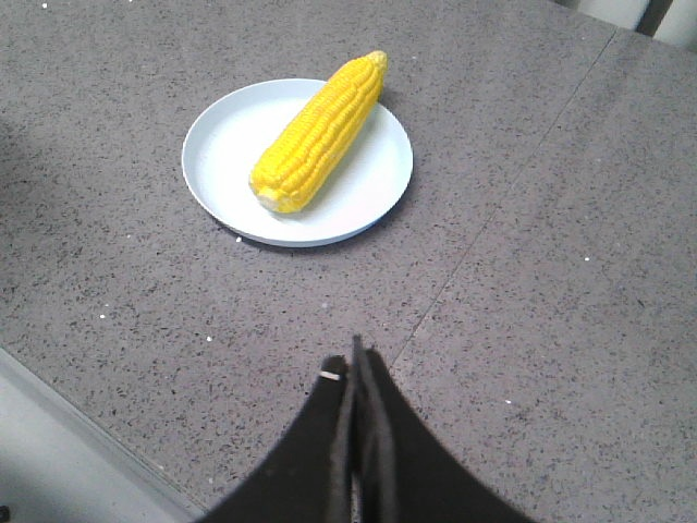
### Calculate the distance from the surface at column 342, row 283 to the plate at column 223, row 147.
~0.165 meters

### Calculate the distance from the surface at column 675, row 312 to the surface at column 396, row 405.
~0.375 meters

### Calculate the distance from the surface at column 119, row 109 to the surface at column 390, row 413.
~0.470 meters

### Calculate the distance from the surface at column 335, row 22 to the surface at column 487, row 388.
~0.423 meters

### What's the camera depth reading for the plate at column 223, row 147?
~0.454 meters

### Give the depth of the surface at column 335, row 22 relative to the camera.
~0.584 meters

